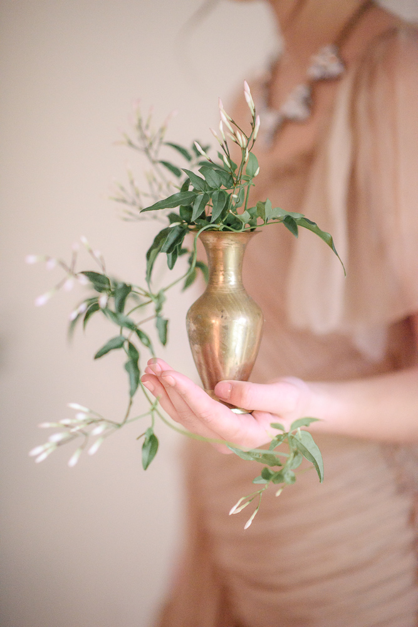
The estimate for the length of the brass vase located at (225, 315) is 14 cm.
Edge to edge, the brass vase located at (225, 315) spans 6 cm.
